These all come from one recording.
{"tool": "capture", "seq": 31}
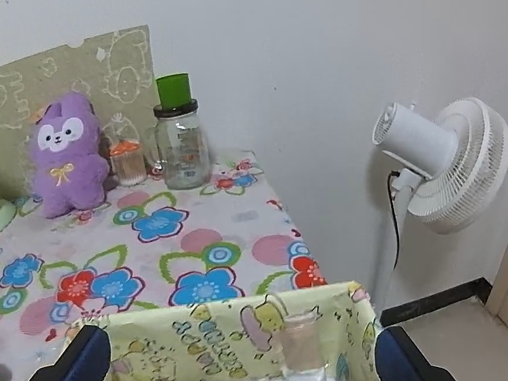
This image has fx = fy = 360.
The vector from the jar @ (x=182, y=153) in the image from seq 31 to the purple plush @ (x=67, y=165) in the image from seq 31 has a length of 19.9 cm.
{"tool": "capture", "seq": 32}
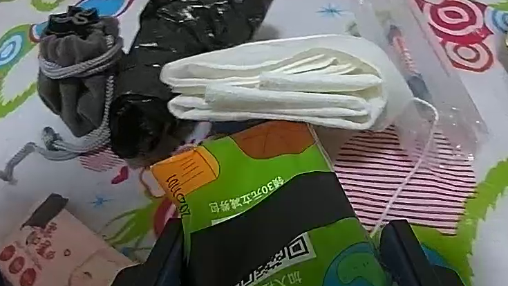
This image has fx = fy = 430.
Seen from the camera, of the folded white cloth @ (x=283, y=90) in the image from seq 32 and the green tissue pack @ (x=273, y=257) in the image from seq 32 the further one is the folded white cloth.
